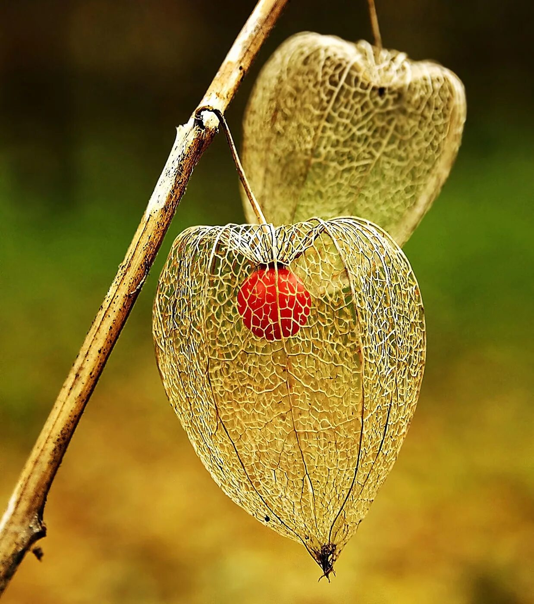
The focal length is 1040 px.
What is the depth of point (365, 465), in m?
0.157
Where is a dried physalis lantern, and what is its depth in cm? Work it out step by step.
Location: (293, 368)
Endpoints: (267, 225), (330, 570)
Size in the image = √((330 − 267)² + (570 − 225)²) = 351 px
Real size ≈ 5.3 cm
Distance = focal length × real size ÷ size in the image = 1040 × 5.3 ÷ 351 = 15.7 cm
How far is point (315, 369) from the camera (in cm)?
15.7
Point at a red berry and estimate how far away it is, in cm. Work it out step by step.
Location: (274, 303)
Endpoints: (257, 269), (290, 335)
Size in the image = √((290 − 257)² + (335 − 269)²) = 74 px
Real size ≈ 1.1 cm
Distance = focal length × real size ÷ size in the image = 1040 × 1.1 ÷ 74 = 15.5 cm
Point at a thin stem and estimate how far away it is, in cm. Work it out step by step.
Location: (236, 161)
Endpoints: (211, 107), (265, 224)
Size in the image = √((265 − 211)² + (224 − 107)²) = 129 px
Real size ≈ 2.0 cm
Distance = focal length × real size ÷ size in the image = 1040 × 2.0 ÷ 129 = 16.1 cm
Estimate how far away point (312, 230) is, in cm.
15.6
